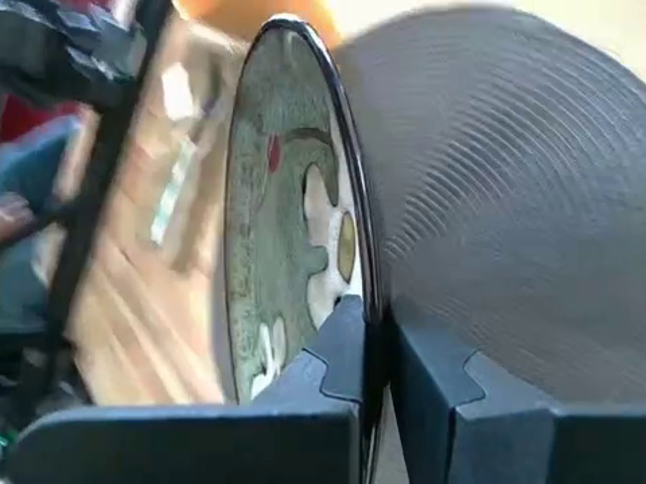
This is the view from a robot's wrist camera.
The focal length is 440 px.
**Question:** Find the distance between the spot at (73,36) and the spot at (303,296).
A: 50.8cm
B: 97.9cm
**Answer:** A

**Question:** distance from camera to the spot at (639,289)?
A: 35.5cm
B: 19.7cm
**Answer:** B

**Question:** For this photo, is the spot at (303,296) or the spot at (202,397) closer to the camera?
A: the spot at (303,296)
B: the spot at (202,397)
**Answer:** A

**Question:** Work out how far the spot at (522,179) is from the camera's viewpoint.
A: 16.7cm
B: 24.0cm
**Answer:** B

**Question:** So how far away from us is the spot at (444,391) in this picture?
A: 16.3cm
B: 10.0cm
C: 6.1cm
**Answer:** C

